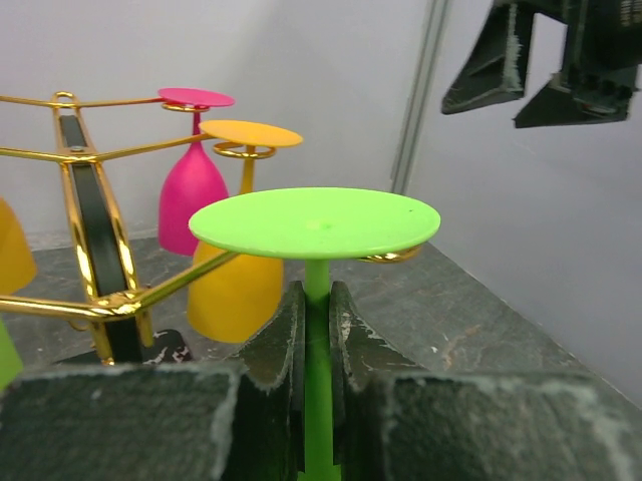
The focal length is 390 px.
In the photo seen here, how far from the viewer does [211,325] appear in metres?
0.32

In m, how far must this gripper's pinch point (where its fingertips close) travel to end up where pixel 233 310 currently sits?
0.18

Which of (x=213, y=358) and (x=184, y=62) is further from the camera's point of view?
(x=184, y=62)

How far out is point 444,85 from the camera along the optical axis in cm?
74.3

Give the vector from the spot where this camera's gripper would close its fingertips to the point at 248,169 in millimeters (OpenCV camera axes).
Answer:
(-54, -70, 133)

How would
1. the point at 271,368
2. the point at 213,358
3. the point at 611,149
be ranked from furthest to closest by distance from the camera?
the point at 611,149 → the point at 213,358 → the point at 271,368

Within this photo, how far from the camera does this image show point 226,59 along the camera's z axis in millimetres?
593

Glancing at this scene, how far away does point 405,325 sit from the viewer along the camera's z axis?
1.803ft

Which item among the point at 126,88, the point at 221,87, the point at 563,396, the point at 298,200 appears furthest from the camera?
the point at 221,87

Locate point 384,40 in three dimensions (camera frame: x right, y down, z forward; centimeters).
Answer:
(10.4, -36.3, 70.7)

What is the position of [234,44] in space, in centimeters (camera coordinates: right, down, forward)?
(-14.1, -29.6, 58.8)

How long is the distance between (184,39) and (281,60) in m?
0.15

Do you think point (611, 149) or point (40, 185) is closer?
point (611, 149)

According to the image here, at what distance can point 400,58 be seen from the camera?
743mm

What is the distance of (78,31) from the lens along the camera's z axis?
49.8cm

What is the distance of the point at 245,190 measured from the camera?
0.30m

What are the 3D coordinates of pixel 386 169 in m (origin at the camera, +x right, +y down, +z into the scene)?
(0.132, -0.156, 0.869)

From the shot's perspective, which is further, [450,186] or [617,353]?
[450,186]

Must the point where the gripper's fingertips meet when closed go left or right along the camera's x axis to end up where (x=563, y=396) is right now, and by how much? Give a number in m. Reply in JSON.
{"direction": "right", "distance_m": 0.022}

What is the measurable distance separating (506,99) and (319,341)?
0.23 meters

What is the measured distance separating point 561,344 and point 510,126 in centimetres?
35.7

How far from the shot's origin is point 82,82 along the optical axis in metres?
0.53

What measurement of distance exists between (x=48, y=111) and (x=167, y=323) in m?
0.33

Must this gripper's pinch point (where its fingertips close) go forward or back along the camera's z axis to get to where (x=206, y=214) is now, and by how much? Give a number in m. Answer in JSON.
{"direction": "back", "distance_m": 0.021}

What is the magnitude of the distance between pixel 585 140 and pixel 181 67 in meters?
0.59

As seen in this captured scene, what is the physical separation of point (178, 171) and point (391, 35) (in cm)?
50.5

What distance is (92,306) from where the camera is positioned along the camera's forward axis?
106mm
